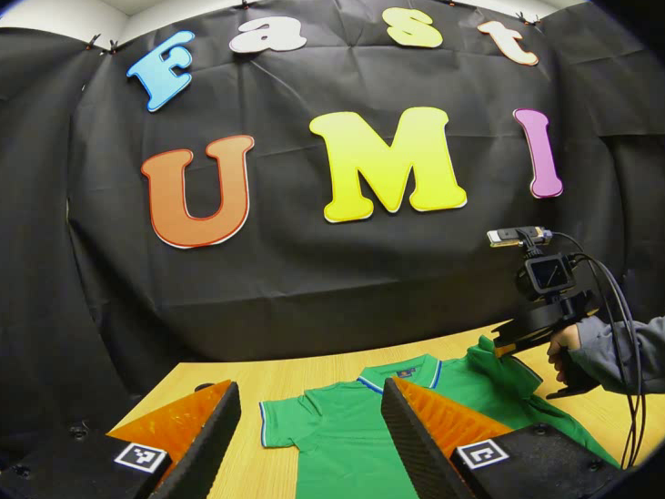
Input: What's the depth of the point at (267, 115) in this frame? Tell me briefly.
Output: The distance from the camera to the point at (267, 115) is 65.0 cm.
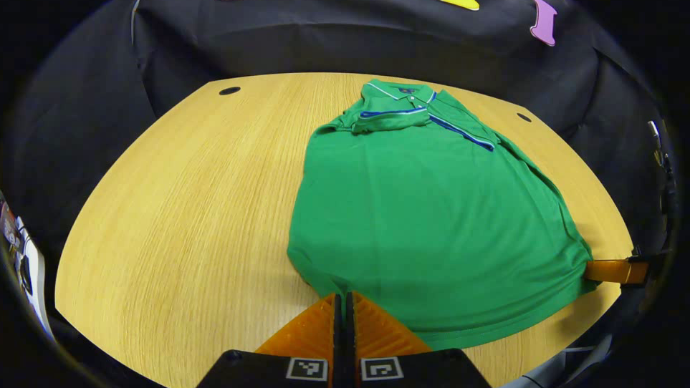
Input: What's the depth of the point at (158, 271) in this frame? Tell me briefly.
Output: The distance from the camera to the point at (158, 271) is 15.4 cm.
